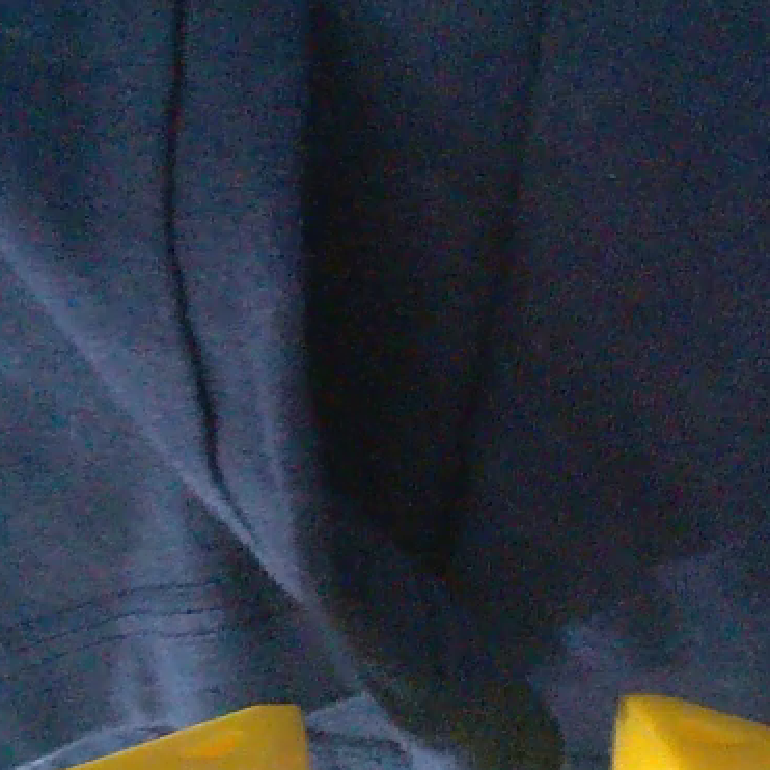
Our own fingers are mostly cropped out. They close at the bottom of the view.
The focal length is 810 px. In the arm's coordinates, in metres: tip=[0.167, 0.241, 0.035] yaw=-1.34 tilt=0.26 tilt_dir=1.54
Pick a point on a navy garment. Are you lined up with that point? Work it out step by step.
Navy garment: pixel (472, 559)
Spot straight below the gripper: (501, 624)
Error right in the image ≈ -0.004 m
Error up in the image ≈ 0.008 m
Image right, in the arm's axes = (cos(yaw), sin(yaw)) = (cos(-1.34), sin(-1.34)) = (0.229, -0.973)
Image up, in the arm's axes = (-sin(yaw), cos(yaw)) = (0.973, 0.229)
Move = error right × image right + error up × image up = -0.004 × (0.229, -0.973) + 0.008 × (0.973, 0.229) = (0.007, 0.006) m
Goal = tip + move = (0.167, 0.241) + (0.007, 0.006) = (0.174, 0.247) m
Length of the move = √(0.007² + 0.006²) = 0.009 m
Lined up (within 0.02 m)? 0.009 < 0.02, so yes
